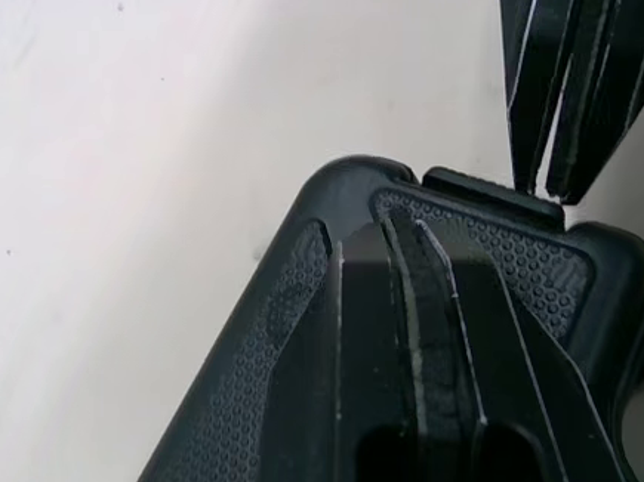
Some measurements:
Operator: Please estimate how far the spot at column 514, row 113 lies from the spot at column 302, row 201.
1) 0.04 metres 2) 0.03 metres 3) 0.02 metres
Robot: 1
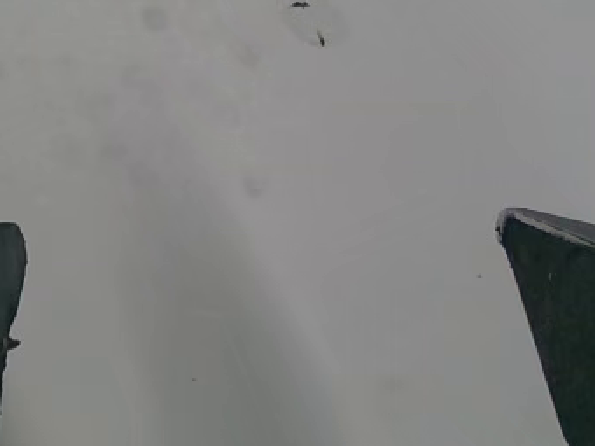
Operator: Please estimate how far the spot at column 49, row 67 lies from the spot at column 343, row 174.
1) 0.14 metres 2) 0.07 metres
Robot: 2
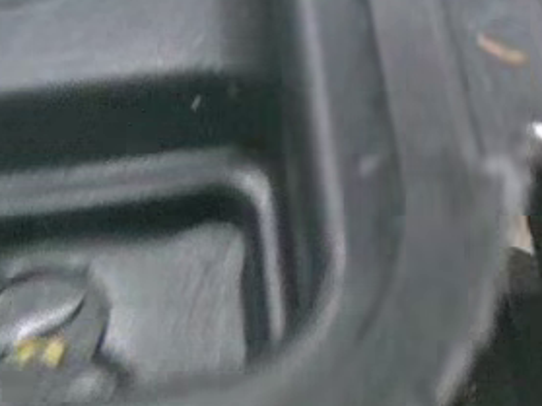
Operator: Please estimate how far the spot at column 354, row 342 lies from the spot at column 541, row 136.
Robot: 0.03 metres.
